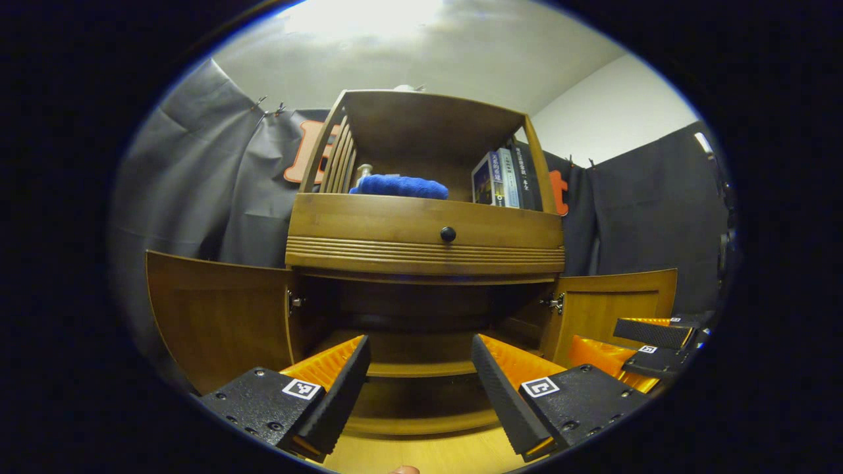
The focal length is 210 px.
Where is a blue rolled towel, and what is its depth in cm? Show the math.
Position in the image: (402, 187)
Endpoints: (358, 183), (447, 189)
Size in the image = sqrt((447 - 358)^2 + (189 - 183)^2) = 89 px
Actual size ≈ 17.0 cm
Depth = focal length * actual size / size in the image = 210 * 17.0 / 89 = 40.1 cm
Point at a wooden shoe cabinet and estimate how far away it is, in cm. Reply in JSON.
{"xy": [428, 246], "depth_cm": 32.6}
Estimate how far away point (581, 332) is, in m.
0.255
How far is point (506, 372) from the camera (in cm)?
8.8
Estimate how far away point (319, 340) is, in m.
0.396
